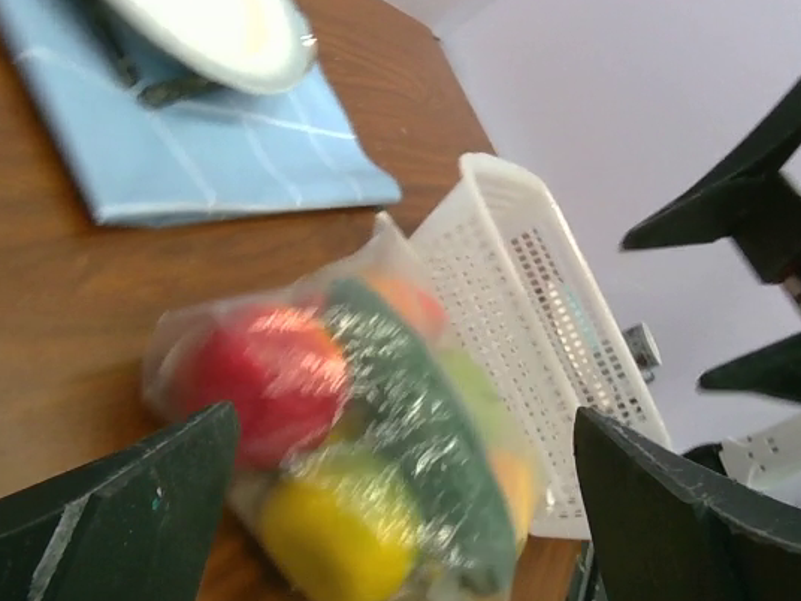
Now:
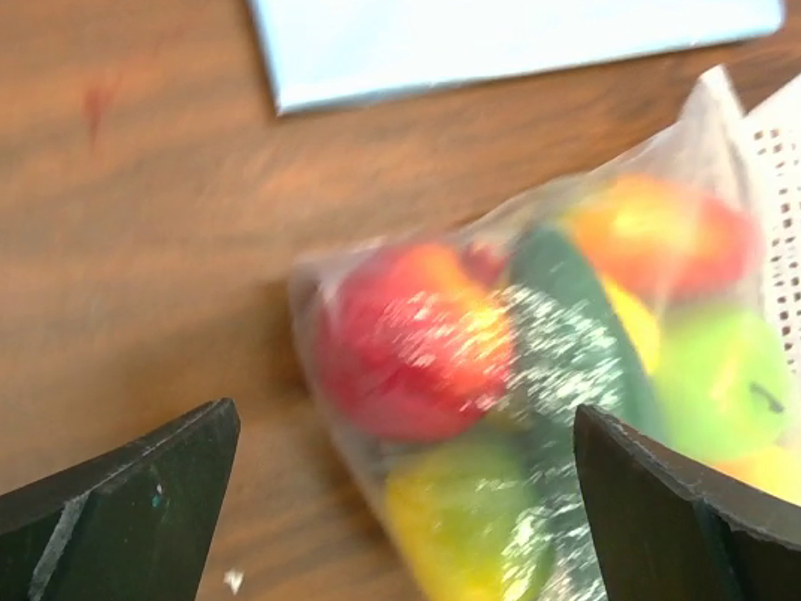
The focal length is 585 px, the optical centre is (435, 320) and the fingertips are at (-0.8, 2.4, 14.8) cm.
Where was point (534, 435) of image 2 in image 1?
[383, 431]
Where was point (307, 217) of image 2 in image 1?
[129, 311]
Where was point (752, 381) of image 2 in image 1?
[484, 394]
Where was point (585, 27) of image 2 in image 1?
[294, 186]
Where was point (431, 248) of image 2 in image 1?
[271, 300]
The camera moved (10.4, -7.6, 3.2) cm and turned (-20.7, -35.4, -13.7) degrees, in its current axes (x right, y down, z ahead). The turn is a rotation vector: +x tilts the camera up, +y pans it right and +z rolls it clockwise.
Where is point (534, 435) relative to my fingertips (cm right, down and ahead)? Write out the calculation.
Match in image 1: (383, 431)
Lens distortion: small
With the camera's turn undone = (383, 431) rotated by (20.7, 35.4, 13.7) degrees = (775, 244)
Shift in x = 775 - 534 = 241 px
Pixels from centre = 775 - 435 = 340 px
Depth = (focal length · move right - pixels from centre · move ahead) / shift = (585 · 10.4 - 340 · 3.2) / 241 = (6084 - 1088) / 241 = 4996 / 241 = 20.7 cm
Right of the camera = (x - centre x) · depth / focal length = (534 - 435) · 20.7 / 585 = 3.5 cm
Down from the camera = (y - centre y) · depth / focal length = (435 - 320) · 20.7 / 585 = 4.1 cm
Offset = (right, down, depth) - fingertips = (3.5, 4.1, 20.7) - (-0.8, 2.4, 14.8) = (4.3, 1.7, 5.9) cm
Would closing now pinch that exact spot? no
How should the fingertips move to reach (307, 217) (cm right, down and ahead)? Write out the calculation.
Match in image 1: (129, 311)
Lens distortion: small
With the camera's turn undone = (129, 311) rotated by (20.7, 35.4, 13.7) degrees = (544, 68)
Shift in x = 544 - 307 = 237 px
Pixels from centre = 544 - 435 = 109 px
Depth = (focal length · move right - pixels from centre · move ahead) / shift = (585 · 10.4 - 109 · 3.2) / 237 = (6084 - 348.8) / 237 = 5735.2 / 237 = 24.2 cm
Right of the camera = (x - centre x) · depth / focal length = (307 - 435) · 24.2 / 585 = -5.3 cm
Down from the camera = (y - centre y) · depth / focal length = (217 - 320) · 24.2 / 585 = -4.3 cm
Offset = (right, down, depth) - fingertips = (-5.3, -4.3, 24.2) - (-0.8, 2.4, 14.8) = (-4.5, -6.7, 9.4) cm
Would closing now pinch that exact spot? no
